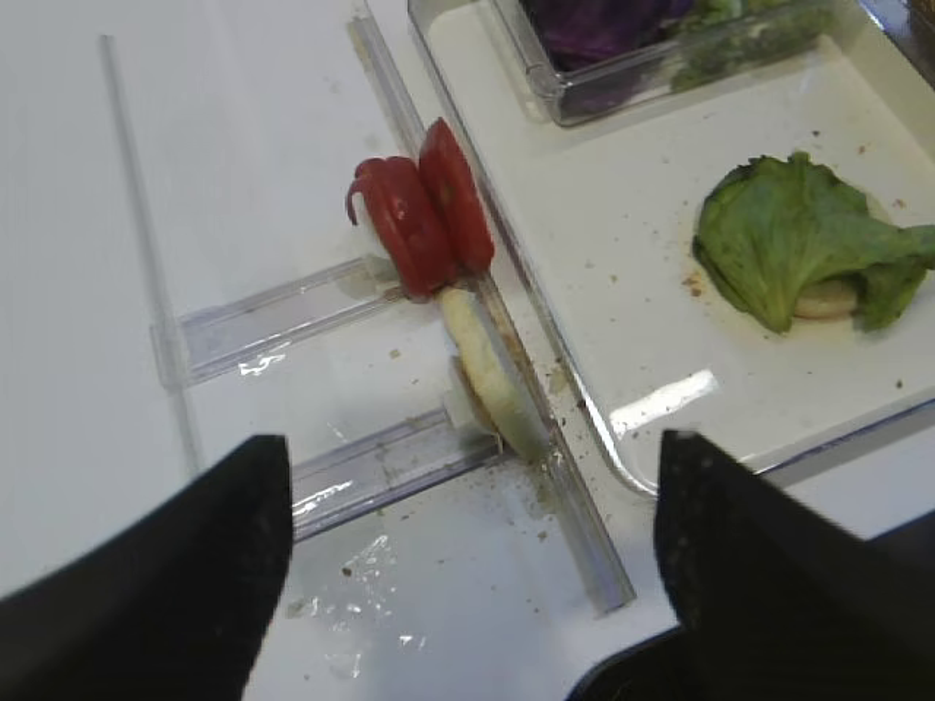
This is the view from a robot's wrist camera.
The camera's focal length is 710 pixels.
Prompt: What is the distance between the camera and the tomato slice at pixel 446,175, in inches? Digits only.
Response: 14.1

